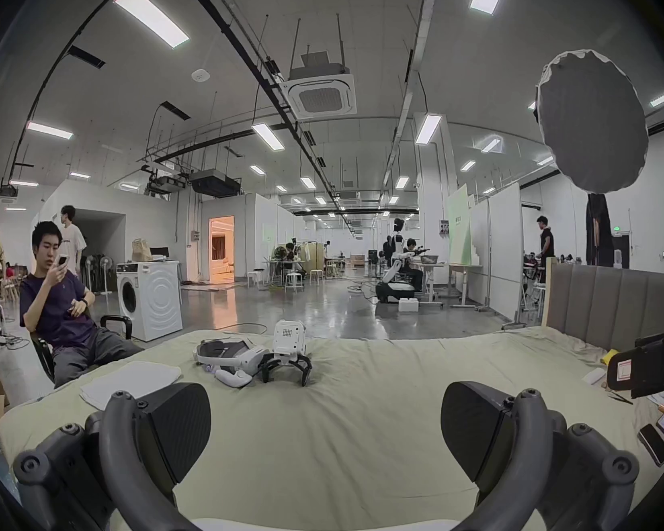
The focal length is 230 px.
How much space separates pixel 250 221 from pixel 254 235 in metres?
0.52

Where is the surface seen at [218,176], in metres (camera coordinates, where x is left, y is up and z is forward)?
(3.288, 2.625, 5.816)

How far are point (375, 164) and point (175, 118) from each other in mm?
6419

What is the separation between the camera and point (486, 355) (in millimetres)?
710

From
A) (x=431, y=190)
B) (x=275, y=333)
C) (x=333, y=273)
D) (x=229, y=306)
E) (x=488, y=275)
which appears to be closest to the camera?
(x=275, y=333)

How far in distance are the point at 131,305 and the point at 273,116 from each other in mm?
4626

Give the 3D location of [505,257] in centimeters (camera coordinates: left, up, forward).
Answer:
(-234.3, 13.1, 250.1)

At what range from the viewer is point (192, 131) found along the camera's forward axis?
506.3 cm

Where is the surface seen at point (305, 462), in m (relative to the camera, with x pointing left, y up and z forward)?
(0.047, -0.365, 0.315)

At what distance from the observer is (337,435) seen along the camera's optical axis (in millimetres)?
397

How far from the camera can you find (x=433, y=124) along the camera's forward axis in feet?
11.59

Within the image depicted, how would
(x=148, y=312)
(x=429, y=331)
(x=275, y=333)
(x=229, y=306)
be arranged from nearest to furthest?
(x=275, y=333)
(x=148, y=312)
(x=429, y=331)
(x=229, y=306)

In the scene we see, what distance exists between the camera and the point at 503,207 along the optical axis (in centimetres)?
249.8

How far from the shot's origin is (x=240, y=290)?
5601 millimetres

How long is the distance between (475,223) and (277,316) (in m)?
3.70

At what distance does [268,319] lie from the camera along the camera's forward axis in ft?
10.11

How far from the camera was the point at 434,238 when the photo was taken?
5.45m

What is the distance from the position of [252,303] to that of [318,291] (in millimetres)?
1707

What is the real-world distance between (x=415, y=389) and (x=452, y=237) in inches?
164.14

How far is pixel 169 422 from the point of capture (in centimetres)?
5.5

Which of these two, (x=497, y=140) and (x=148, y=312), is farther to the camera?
(x=497, y=140)

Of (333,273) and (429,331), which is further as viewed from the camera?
(333,273)

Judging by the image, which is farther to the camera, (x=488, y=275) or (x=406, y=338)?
(x=488, y=275)
